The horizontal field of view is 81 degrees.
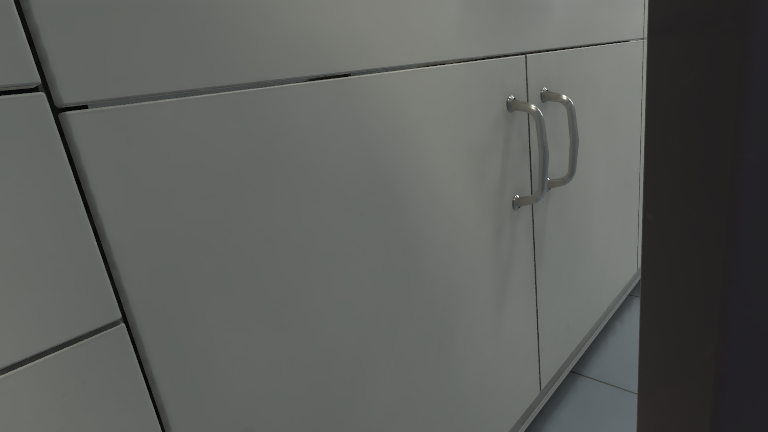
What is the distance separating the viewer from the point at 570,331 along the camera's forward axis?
78.5 cm

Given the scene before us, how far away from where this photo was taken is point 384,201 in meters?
0.411

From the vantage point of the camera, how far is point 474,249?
20.88 inches

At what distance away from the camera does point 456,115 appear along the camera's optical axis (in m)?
0.477

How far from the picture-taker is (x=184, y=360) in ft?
0.953

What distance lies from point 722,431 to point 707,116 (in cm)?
7.4

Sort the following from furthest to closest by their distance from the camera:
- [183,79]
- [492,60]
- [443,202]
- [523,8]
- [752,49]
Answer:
[523,8], [492,60], [443,202], [183,79], [752,49]

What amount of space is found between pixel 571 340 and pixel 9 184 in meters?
0.807

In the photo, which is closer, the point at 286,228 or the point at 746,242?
the point at 746,242

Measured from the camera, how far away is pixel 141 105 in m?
0.257

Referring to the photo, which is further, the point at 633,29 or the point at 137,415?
the point at 633,29

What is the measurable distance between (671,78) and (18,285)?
287mm

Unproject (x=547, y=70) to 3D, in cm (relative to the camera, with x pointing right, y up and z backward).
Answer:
(22.6, 20.1, -61.8)

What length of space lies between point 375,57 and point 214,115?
0.157 m

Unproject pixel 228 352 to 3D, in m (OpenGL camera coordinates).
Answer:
(-0.109, -0.095, -0.313)

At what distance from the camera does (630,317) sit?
1.145 meters

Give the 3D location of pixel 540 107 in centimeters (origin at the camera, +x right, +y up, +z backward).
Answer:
(21.5, 14.9, -61.4)

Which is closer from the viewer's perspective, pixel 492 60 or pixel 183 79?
pixel 183 79

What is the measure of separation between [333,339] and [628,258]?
849mm

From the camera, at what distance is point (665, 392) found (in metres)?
0.125

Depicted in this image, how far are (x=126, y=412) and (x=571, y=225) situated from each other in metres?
0.668

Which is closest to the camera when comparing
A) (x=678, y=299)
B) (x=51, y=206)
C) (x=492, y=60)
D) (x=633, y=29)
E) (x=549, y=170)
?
(x=678, y=299)

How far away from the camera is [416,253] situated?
1.483ft
